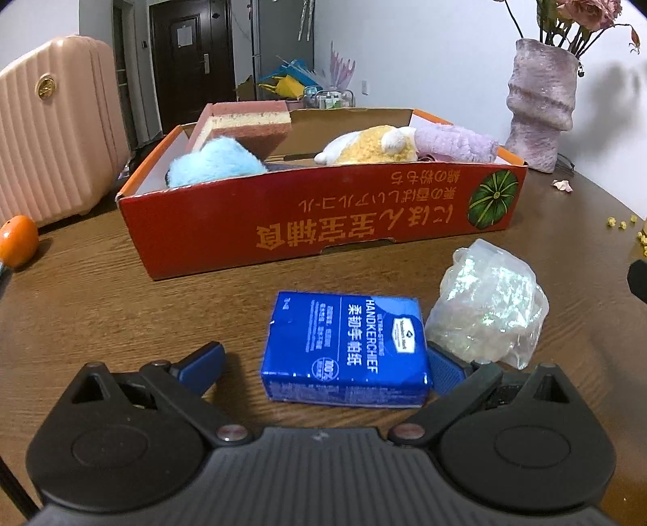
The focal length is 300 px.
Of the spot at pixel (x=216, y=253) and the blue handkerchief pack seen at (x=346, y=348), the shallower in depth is the blue handkerchief pack seen at (x=346, y=348).
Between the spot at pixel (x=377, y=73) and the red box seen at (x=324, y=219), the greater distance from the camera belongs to the spot at pixel (x=377, y=73).
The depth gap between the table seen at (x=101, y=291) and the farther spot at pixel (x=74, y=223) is 0.092 m.
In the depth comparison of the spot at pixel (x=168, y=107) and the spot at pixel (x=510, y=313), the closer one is the spot at pixel (x=510, y=313).
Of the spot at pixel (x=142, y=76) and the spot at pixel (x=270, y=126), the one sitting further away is the spot at pixel (x=142, y=76).
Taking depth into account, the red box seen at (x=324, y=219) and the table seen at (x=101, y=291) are 0.185 m apart.
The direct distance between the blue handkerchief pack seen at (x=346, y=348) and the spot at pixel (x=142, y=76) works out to 4.302 m.
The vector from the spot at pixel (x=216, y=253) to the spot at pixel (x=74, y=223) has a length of 0.263 m.
